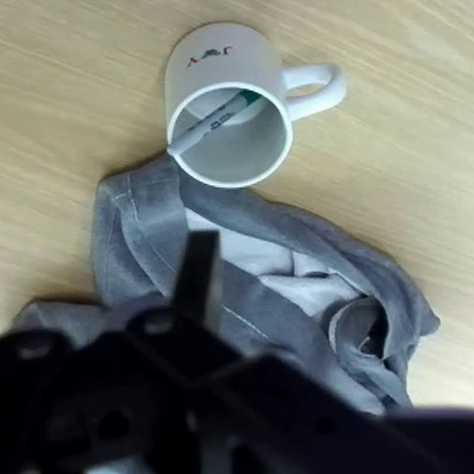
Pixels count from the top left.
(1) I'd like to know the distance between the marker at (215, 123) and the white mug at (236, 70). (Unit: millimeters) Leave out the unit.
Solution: 46
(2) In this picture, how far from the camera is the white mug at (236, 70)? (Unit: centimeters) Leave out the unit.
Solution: 48.6
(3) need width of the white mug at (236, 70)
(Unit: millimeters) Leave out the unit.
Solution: 111
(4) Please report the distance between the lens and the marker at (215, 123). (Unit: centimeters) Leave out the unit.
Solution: 51.1
